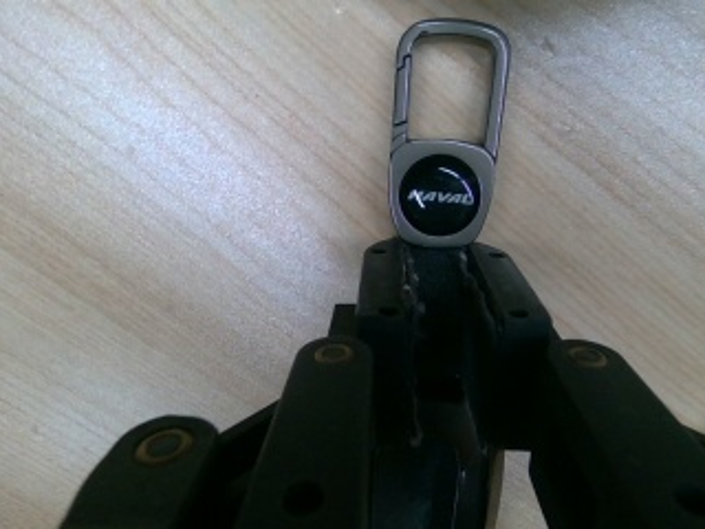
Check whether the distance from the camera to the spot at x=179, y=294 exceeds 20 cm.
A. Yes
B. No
B. No
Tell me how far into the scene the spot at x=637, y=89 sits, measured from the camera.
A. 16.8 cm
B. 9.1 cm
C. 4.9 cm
B. 9.1 cm
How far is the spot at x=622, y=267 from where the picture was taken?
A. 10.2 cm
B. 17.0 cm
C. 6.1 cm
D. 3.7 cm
A. 10.2 cm
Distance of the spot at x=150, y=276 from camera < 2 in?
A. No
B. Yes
A. No
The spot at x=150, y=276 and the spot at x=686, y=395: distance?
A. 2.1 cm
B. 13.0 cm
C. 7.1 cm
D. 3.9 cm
B. 13.0 cm
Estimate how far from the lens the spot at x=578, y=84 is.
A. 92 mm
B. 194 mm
A. 92 mm
